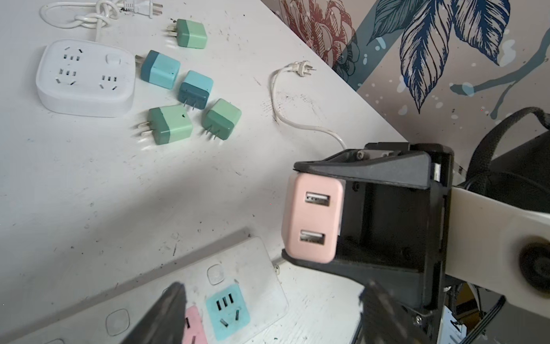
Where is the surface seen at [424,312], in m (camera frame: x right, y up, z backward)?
(0.089, -0.077, -0.169)

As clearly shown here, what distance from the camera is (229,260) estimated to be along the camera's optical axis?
28.2cm

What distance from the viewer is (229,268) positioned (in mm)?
279

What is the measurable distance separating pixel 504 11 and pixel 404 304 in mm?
526

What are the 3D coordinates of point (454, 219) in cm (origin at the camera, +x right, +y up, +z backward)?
(11.2, -2.7, -17.1)

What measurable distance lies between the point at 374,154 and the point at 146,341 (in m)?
0.163

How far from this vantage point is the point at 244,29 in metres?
0.541

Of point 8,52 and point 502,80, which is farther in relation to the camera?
point 502,80

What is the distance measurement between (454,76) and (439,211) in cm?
49.1

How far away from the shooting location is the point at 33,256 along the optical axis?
0.243 metres

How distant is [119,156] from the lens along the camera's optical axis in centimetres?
31.4

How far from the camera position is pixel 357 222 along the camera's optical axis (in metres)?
0.205

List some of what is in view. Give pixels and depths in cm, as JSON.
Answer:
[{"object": "strip", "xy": [256, 270], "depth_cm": 28.9}, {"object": "plug", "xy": [311, 222], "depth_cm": 13.7}]

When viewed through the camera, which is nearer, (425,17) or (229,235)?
(229,235)

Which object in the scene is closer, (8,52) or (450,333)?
(8,52)

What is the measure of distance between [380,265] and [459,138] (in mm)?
569

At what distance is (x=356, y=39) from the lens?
60.2 centimetres

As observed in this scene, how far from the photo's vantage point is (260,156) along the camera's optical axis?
401 mm
